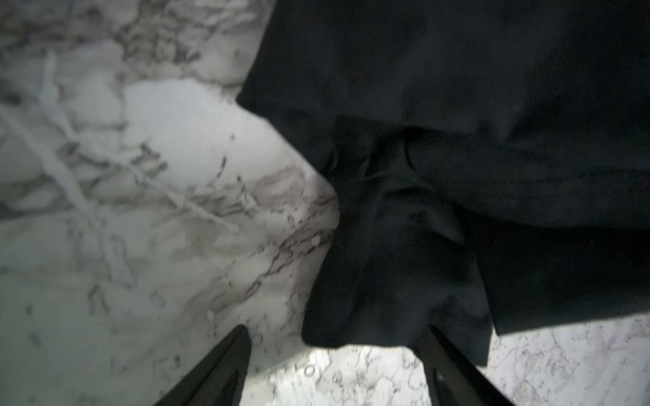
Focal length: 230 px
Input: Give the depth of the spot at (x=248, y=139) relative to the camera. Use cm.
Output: I'd estimate 9.5 cm.
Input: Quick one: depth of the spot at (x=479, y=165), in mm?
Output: Roughly 93 mm from the viewpoint.
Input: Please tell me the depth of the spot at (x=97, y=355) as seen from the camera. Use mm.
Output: Approximately 81 mm.
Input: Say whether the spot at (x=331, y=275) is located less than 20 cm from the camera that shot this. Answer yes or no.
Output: yes
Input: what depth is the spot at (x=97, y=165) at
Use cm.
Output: 7.9 cm.
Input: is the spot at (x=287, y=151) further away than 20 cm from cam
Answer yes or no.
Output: no
